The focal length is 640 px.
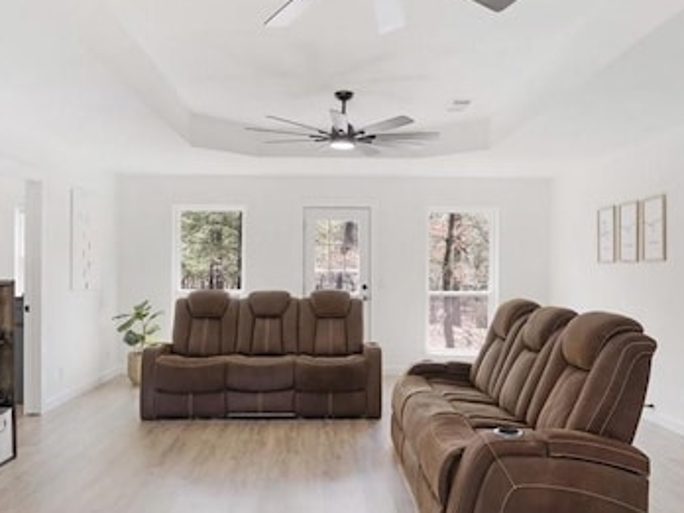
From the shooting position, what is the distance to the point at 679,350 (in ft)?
16.7

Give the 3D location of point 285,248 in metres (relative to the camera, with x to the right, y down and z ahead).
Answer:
(-0.70, -0.09, 7.94)

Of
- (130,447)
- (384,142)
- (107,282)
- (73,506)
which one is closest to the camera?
(73,506)

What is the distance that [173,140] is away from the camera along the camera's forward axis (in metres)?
5.77

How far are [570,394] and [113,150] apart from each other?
4.85 metres

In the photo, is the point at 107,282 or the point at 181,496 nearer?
the point at 181,496

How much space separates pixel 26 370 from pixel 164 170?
2849 millimetres

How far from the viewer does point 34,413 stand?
547cm

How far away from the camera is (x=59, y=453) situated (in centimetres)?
437

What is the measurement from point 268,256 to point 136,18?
14.2 feet

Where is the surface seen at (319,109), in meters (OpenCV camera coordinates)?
(-0.21, -1.32, 5.83)

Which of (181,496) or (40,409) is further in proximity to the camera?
(40,409)

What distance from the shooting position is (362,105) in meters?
5.74

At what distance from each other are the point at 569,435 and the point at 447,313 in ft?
17.8

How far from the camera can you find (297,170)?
753cm

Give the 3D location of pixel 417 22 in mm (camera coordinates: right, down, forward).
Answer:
(451, -1395, 3894)

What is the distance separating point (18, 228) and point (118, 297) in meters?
1.84

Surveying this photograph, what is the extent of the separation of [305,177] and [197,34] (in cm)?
392

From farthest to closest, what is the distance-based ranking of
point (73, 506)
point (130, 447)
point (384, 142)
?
point (384, 142) → point (130, 447) → point (73, 506)

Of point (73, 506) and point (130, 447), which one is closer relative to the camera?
point (73, 506)

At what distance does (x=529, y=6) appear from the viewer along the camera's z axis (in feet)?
12.0

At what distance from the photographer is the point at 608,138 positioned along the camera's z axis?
560cm

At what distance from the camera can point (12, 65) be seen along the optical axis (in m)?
3.66
